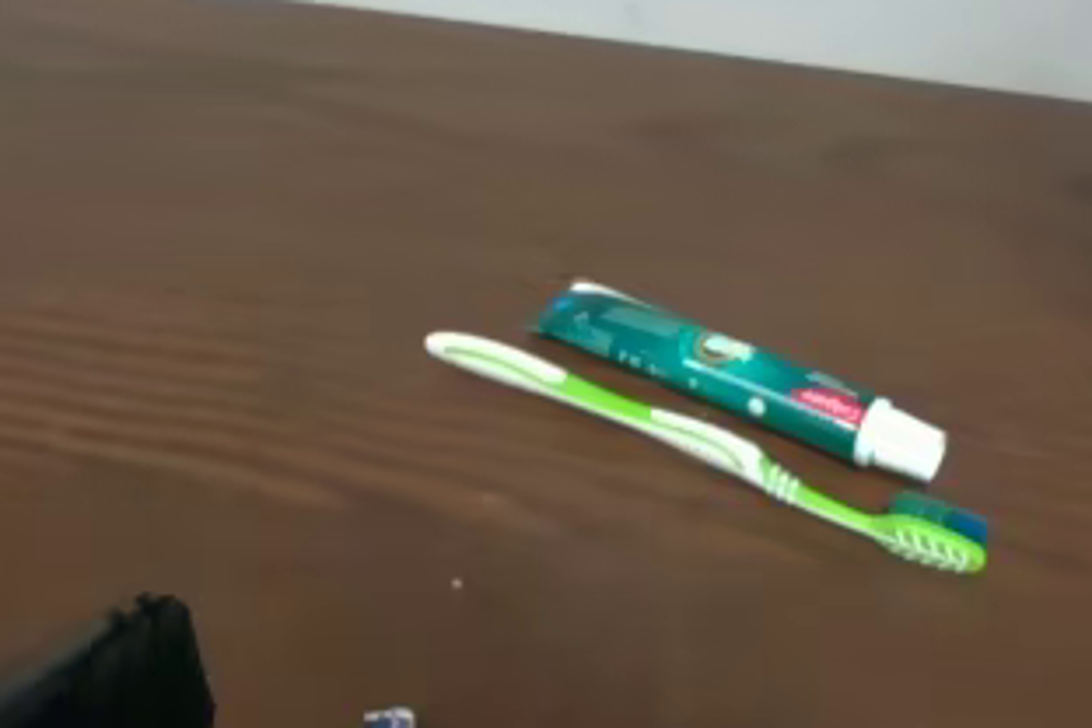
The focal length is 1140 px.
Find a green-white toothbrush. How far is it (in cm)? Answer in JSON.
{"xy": [929, 533], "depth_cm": 32.3}
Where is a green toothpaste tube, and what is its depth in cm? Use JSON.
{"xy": [712, 365], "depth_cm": 36.4}
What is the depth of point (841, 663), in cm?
29.2
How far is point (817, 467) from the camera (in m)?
0.349
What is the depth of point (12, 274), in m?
0.387
